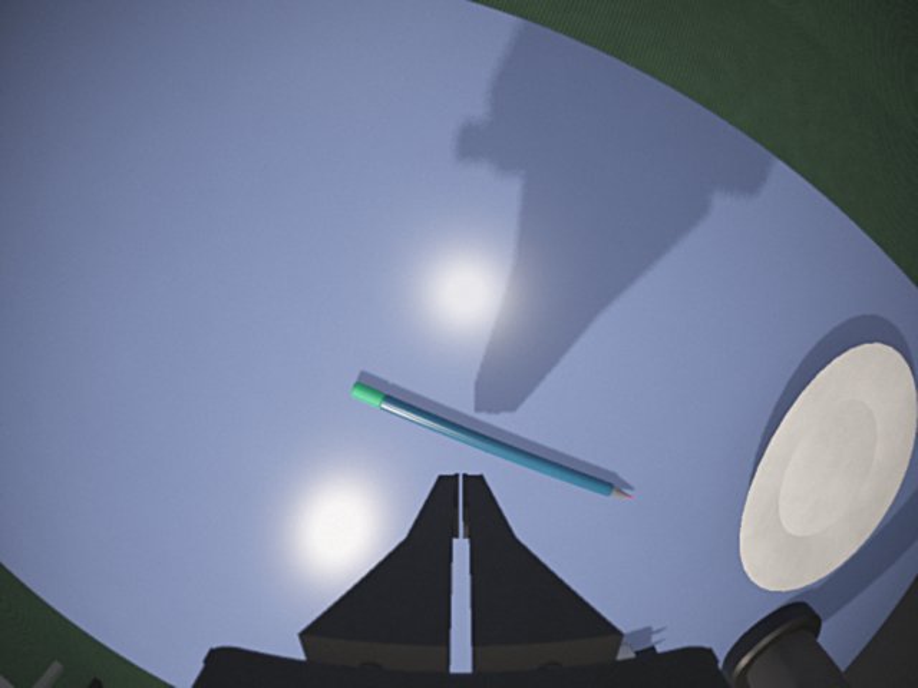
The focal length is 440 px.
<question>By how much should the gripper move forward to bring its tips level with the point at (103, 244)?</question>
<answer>2.8cm.</answer>
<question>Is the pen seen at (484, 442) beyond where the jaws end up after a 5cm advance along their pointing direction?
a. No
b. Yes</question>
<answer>a. No</answer>
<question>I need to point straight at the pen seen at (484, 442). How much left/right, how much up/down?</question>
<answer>1.0cm to the right and 0.9cm up.</answer>
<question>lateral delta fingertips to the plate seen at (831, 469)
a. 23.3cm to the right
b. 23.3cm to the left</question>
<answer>a. 23.3cm to the right</answer>
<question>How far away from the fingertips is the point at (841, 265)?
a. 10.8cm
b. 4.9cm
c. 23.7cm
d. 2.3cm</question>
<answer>c. 23.7cm</answer>
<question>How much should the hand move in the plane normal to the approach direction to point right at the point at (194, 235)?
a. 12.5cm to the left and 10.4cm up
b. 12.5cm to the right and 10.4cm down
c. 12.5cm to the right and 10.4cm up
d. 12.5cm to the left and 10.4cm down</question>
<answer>a. 12.5cm to the left and 10.4cm up</answer>
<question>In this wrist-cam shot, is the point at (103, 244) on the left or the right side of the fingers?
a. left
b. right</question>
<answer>a. left</answer>
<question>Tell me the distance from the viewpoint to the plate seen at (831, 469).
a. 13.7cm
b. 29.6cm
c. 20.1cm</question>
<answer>c. 20.1cm</answer>
